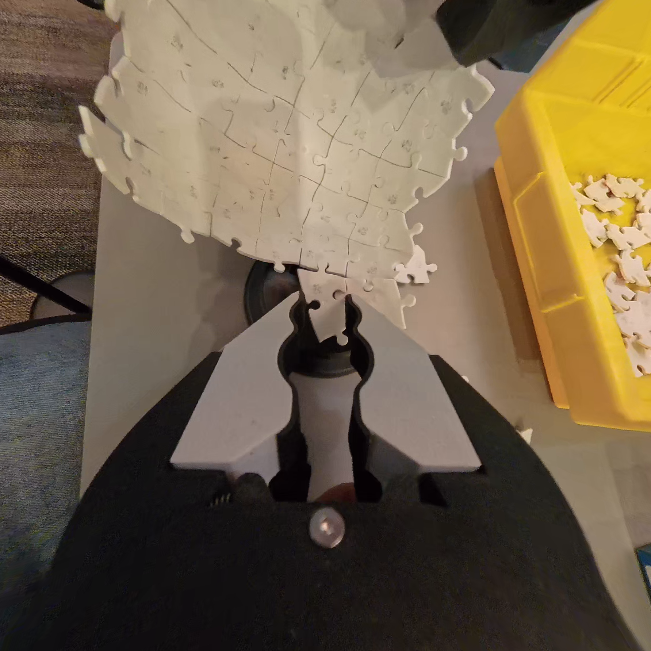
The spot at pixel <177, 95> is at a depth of 106 millimetres.
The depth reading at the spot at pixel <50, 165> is 877 millimetres.
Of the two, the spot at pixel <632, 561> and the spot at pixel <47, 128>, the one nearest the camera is the spot at pixel <632, 561>.
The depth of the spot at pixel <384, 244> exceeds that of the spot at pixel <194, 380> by 72 millimetres.
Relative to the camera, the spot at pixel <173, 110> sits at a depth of 107 millimetres.
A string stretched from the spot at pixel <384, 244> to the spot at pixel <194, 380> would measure 116 millimetres.
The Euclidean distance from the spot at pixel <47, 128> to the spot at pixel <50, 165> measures 138 millimetres.
